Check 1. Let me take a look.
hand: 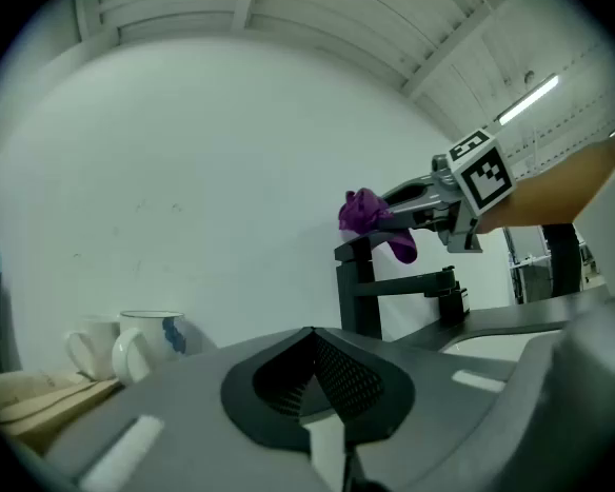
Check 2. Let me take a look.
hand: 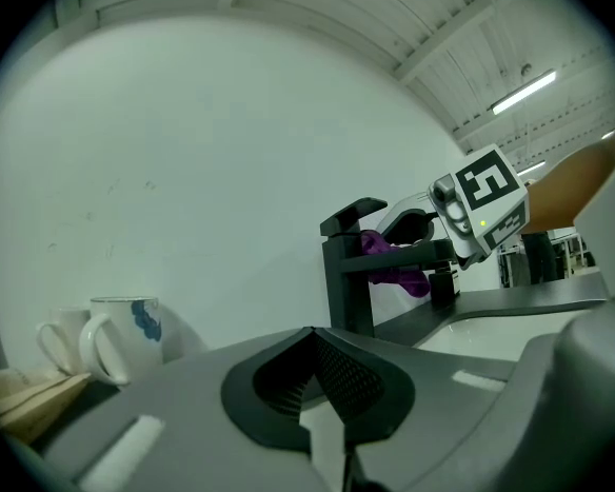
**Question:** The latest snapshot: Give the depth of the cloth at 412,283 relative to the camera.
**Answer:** Roughly 0.185 m.

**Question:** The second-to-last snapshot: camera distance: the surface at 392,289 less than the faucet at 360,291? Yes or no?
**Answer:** yes

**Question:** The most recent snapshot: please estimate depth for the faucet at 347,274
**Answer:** It's about 0.180 m away.

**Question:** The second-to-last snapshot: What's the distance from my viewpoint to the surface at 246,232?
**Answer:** I'd estimate 0.245 m.

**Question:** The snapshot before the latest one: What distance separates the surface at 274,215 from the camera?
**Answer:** I'd say 0.270 m.

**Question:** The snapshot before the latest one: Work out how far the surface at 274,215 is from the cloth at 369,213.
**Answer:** Around 0.155 m, point to point.

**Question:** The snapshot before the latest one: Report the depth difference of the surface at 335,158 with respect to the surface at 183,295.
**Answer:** That's about 0.182 m.

